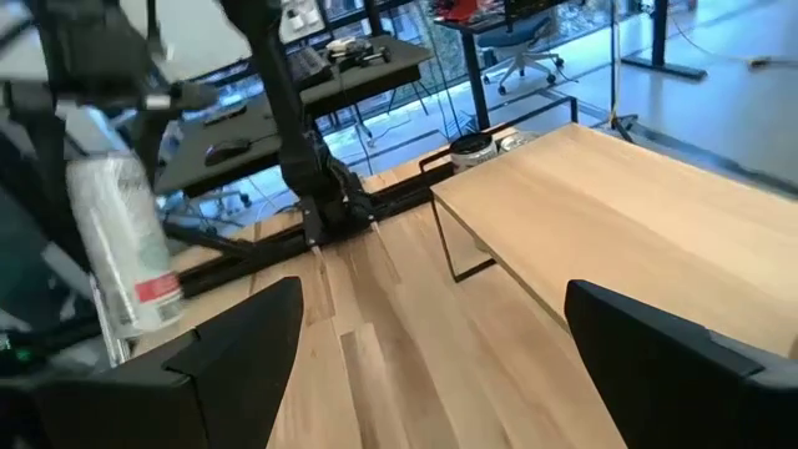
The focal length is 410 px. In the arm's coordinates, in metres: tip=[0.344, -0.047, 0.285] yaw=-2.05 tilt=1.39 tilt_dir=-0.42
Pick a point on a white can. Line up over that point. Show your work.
White can: pixel (112, 198)
Where the gripper would land: below the picture
Error right in the picture ≈ -0.260 m
Error up in the picture ≈ 0.199 m
Picture right, in the arm's axes = (cos(yaw), sin(yaw)) = (cos(-2.05), sin(-2.05)) = (-0.461, -0.887)
Picture up, in the arm's axes = (-sin(yaw), cos(yaw)) = (0.887, -0.461)
Move = error right × picture right + error up × picture up = -0.260 × (-0.461, -0.887) + 0.199 × (0.887, -0.461) = (0.296, 0.139) m
Goal = tip + move = (0.344, -0.047) + (0.296, 0.139) = (0.640, 0.092) m
Length of the move = √(0.296² + 0.139²) = 0.327 m
Lined up before moving (within 0.02 m)? 0.327 ≥ 0.02, so no
